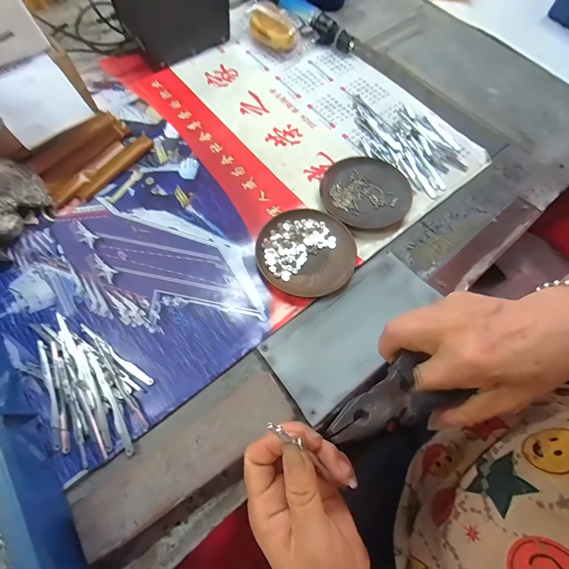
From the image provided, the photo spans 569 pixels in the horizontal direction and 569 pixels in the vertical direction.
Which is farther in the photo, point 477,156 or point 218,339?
point 477,156

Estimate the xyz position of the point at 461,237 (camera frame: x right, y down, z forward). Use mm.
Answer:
(224, -59, 380)

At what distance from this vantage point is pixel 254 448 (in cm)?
21.5

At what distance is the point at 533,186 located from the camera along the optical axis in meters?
0.420

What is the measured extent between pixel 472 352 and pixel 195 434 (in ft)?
0.742

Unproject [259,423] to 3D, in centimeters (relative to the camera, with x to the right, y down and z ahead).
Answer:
(-2.2, 12.4, 26.5)

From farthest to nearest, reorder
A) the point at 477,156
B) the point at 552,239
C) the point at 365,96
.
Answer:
the point at 552,239, the point at 365,96, the point at 477,156

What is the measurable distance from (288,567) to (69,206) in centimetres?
44.0

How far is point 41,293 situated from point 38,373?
92 millimetres

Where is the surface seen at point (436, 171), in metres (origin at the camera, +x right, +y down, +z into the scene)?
(0.212, -0.158, 0.417)

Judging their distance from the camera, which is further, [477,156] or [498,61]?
[498,61]

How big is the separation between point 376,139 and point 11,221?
0.485 meters

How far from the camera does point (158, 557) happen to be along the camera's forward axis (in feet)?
0.815

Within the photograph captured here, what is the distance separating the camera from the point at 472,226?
0.390m

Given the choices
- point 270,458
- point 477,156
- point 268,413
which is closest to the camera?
point 270,458

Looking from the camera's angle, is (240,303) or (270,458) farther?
(240,303)

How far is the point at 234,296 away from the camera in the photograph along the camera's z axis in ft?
1.117

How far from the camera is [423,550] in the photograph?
29.2cm

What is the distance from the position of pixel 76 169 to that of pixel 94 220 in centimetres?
7.8

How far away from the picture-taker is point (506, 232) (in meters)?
0.387

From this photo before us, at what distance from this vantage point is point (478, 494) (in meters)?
0.276

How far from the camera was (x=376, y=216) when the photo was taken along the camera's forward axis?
1.251 feet

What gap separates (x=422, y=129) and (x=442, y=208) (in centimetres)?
13.9
